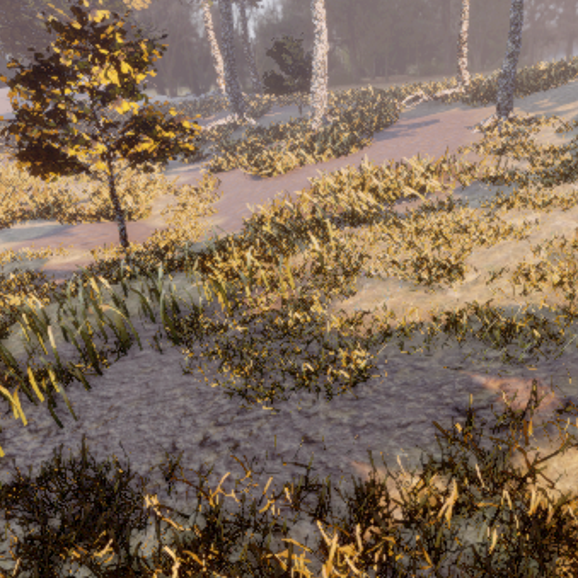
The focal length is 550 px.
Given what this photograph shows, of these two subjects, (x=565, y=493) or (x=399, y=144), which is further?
(x=399, y=144)

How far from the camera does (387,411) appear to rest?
702 centimetres

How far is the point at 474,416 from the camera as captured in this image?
20.0 ft

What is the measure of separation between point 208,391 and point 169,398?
0.66 m

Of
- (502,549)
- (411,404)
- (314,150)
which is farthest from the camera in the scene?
(314,150)

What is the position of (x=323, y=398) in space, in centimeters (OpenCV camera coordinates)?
(53, 158, 781)

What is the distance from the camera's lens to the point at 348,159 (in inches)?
1048

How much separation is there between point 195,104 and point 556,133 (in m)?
56.6

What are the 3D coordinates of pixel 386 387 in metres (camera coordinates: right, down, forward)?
(1.41, 1.41, 7.56)

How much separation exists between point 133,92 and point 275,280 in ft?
30.0

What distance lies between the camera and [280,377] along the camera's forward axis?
8.73 meters

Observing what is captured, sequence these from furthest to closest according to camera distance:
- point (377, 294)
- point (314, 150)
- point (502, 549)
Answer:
point (314, 150) → point (377, 294) → point (502, 549)

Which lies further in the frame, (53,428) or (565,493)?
(53,428)

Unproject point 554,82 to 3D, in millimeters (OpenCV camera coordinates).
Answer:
(15905, -12316, 30806)

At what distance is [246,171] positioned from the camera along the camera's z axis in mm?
27809

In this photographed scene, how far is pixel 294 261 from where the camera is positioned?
1424cm

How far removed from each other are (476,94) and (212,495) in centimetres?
3457

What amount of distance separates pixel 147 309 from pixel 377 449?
842 centimetres

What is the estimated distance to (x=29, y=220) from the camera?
90.5ft

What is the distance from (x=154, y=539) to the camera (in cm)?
614

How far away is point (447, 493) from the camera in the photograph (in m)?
5.06

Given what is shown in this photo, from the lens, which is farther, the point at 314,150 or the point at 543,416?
the point at 314,150

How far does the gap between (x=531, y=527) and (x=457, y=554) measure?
30.4 inches
